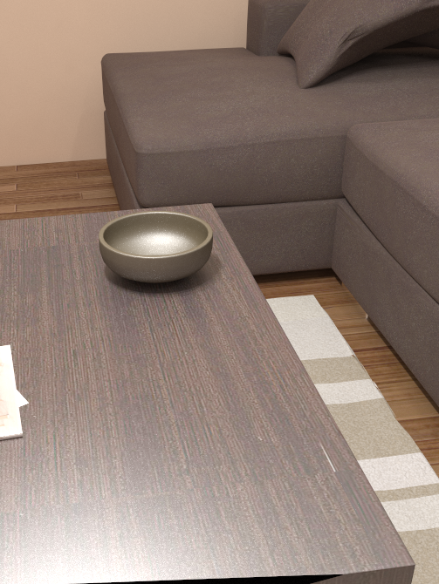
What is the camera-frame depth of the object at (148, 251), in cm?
150.4
